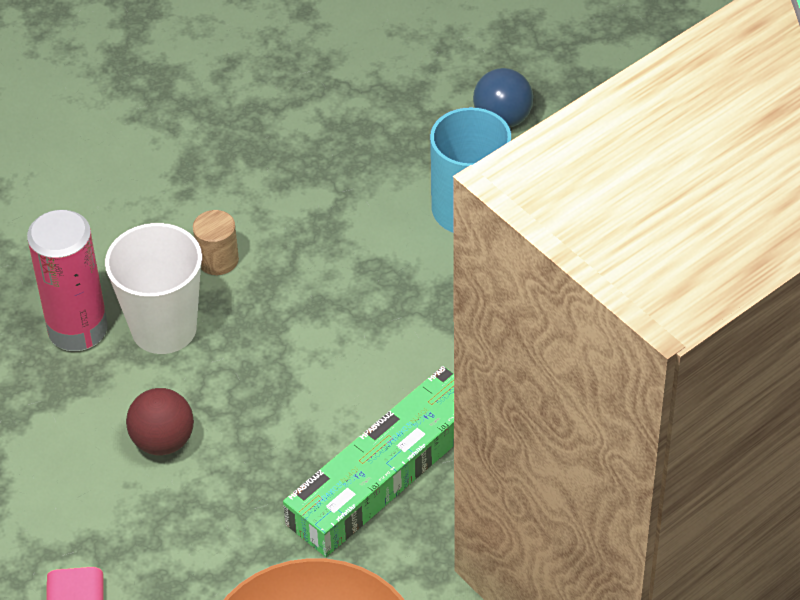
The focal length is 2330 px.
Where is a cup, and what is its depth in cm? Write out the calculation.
Location: (156, 272)
Opposite edges: (140, 226), (186, 344)
Size in the image = sqrt((186 - 140)^2 + (344 - 226)^2) = 127 px
Physical size ≈ 11.2 cm
Depth = focal length * physical size / size in the image = 2330 * 11.2 / 127 = 205.5 cm
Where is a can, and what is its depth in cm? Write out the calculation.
Location: (68, 279)
Opposite edges: (38, 286), (98, 274)
Size in the image = sqrt((98 - 38)^2 + (286 - 274)^2) = 61 px
Physical size ≈ 5.2 cm
Depth = focal length * physical size / size in the image = 2330 * 5.2 / 61 = 198.6 cm
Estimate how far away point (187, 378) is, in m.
2.025
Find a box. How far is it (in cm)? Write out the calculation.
Location: (375, 466)
Opposite edges: (359, 437), (403, 488)
Size in the image = sqrt((403 - 359)^2 + (488 - 437)^2) = 67 px
Physical size ≈ 5.6 cm
Depth = focal length * physical size / size in the image = 2330 * 5.6 / 67 = 194.7 cm
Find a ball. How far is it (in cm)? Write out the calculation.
Location: (504, 95)
Opposite edges: (479, 80), (530, 109)
Size in the image = sqrt((530 - 479)^2 + (109 - 80)^2) = 59 px
Physical size ≈ 5.4 cm
Depth = focal length * physical size / size in the image = 2330 * 5.4 / 59 = 213.3 cm
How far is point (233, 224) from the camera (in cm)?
207.4
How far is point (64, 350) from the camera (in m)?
2.048
